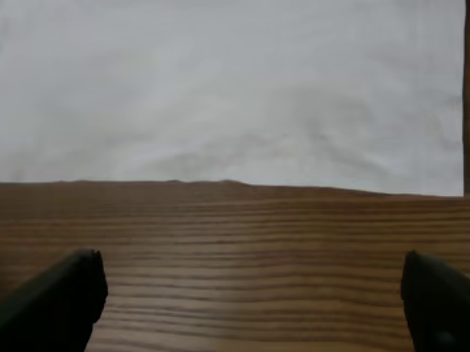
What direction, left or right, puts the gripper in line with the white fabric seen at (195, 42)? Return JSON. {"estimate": "left"}
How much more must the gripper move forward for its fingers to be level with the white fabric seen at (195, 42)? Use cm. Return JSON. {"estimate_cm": 21.4}
